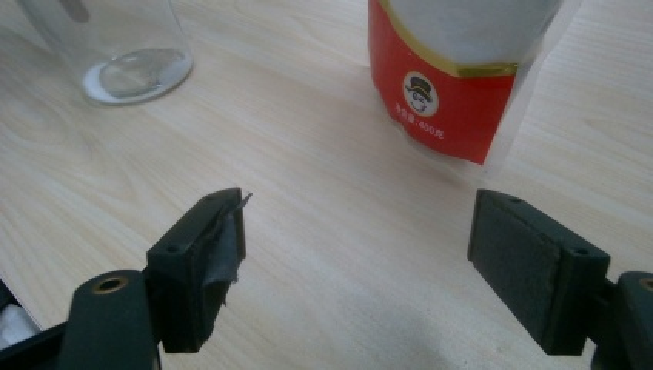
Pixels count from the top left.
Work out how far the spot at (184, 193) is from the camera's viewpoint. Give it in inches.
7.1 in, roughly.
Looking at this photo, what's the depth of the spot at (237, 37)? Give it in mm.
That's 276 mm.
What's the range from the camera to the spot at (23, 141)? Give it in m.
Depth: 0.213 m.
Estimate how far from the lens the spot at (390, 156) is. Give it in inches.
Roughly 7.4 in from the viewpoint.
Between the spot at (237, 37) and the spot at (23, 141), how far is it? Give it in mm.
The distance is about 165 mm.
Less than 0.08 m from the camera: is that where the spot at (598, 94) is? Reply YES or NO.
NO
